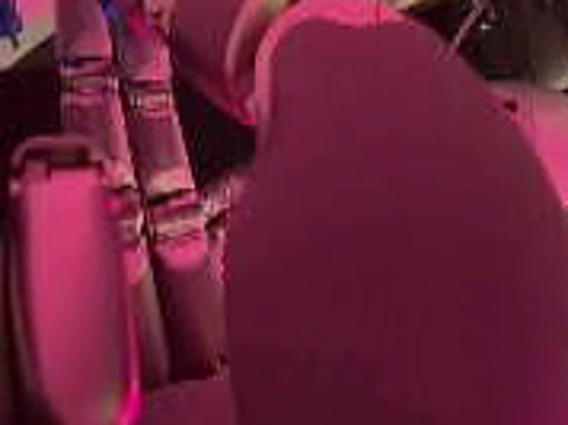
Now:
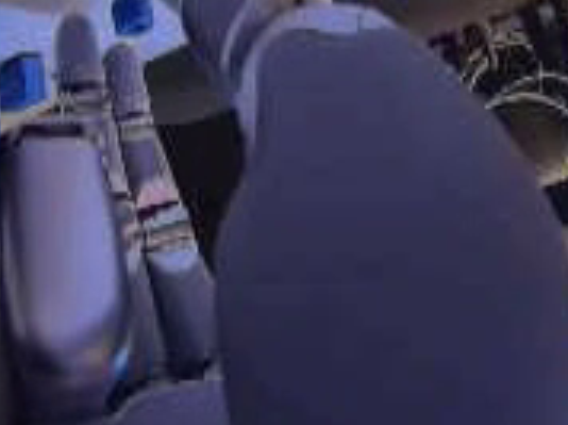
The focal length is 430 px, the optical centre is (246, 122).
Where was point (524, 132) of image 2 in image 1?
[532, 39]
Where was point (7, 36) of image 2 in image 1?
out of view
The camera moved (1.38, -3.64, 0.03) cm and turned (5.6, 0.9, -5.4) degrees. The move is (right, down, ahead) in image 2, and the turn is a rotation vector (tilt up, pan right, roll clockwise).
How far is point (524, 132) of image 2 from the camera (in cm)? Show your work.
Match in image 1: (532, 39)
Lens distortion: too large to triangulate
Depth ≈ 126.3 cm
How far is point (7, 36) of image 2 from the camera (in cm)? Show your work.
Match in image 1: out of view, so can't triangulate
Depth ≈ 16.1 cm
